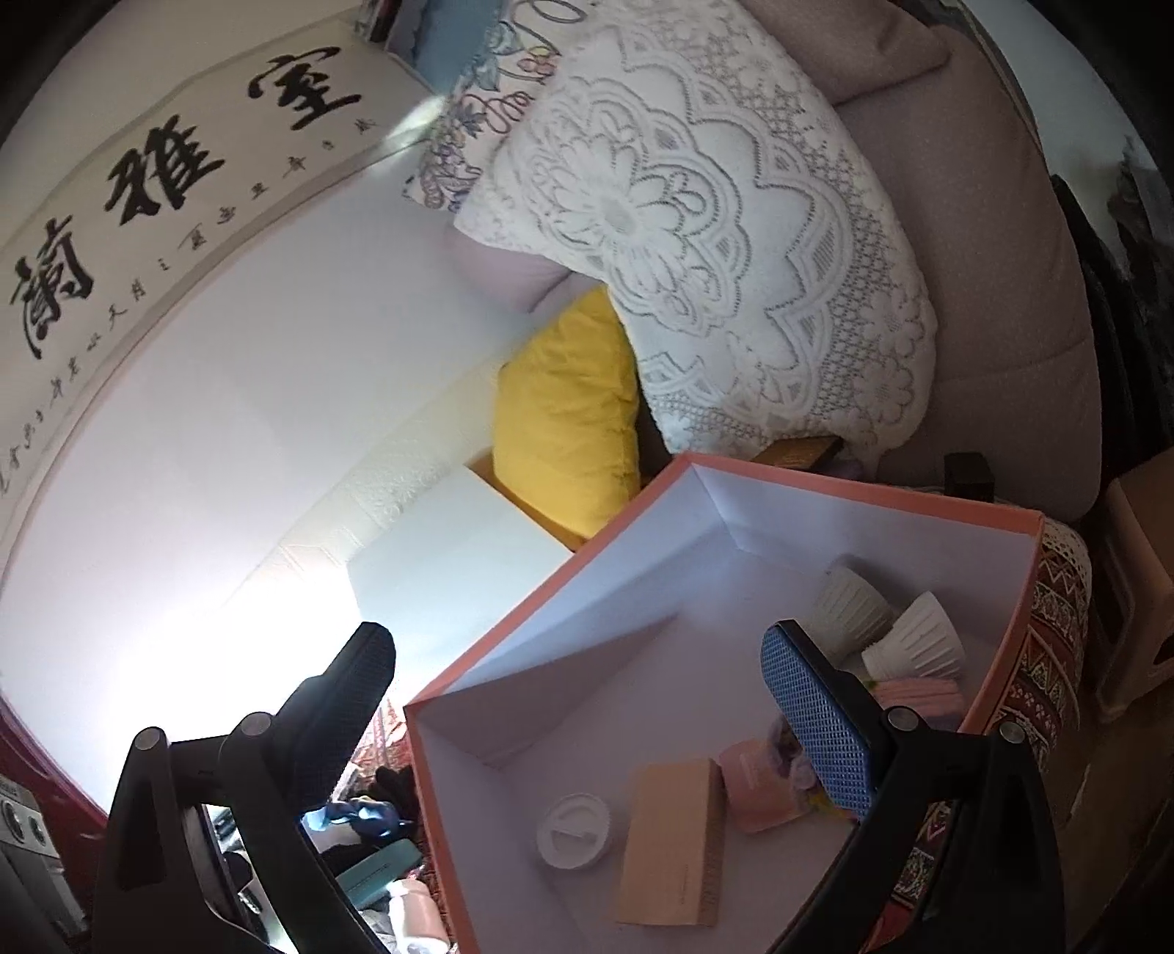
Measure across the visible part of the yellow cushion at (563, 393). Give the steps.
Actual size ~ 30.0 cm
Endpoints: (562, 313), (567, 528)
Apparent size = sqrt((567 - 562)**2 + (528 - 313)**2) = 215 px
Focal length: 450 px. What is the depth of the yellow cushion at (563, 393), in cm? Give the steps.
Distance from the camera = focal length * actual size / apparent size = 450 * 30.0 / 215 = 62.8 cm
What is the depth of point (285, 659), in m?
0.702
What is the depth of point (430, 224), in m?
0.767
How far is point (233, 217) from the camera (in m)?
0.589
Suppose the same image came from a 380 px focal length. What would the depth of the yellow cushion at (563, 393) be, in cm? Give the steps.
Distance from the camera = focal length * actual size / apparent size = 380 * 30.0 / 215 = 53.0 cm
